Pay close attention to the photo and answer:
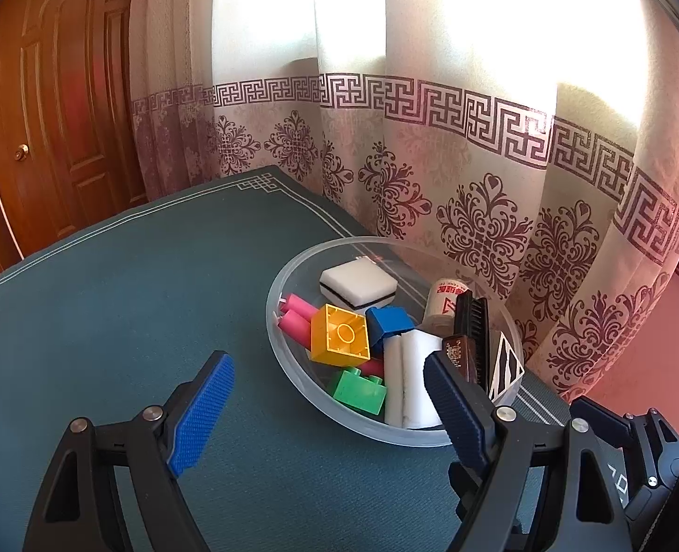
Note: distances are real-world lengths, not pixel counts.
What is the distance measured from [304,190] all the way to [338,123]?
0.527 feet

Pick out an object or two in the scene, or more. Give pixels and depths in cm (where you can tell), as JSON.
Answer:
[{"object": "patterned curtain", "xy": [472, 176], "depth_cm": 24.2}, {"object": "blue block", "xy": [390, 323], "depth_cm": 18.7}, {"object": "clear plastic bowl", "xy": [285, 339]}, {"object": "dark band", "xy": [364, 307]}, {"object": "wooden door", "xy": [65, 105]}, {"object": "green-covered table", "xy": [121, 316], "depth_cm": 24.5}]

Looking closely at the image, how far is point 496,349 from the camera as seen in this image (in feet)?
0.612

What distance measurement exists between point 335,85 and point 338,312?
0.957ft

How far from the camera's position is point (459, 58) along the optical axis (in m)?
0.195

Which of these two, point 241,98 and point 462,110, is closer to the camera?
point 462,110

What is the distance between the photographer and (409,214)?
0.331 meters

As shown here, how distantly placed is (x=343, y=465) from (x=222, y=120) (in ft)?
2.001

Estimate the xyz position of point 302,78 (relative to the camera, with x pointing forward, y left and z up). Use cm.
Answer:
(42.8, 6.3, 35.8)

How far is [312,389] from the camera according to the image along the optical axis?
164 mm

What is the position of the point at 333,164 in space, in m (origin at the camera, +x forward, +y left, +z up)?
(0.384, 0.008, 0.157)

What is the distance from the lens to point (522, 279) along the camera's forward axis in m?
0.299

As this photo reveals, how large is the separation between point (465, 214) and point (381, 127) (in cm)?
17.9

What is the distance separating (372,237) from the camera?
12.33 inches

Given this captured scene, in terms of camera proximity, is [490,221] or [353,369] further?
[490,221]

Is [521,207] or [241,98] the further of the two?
[241,98]

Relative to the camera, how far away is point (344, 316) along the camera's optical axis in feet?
0.602

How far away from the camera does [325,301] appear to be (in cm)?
27.5
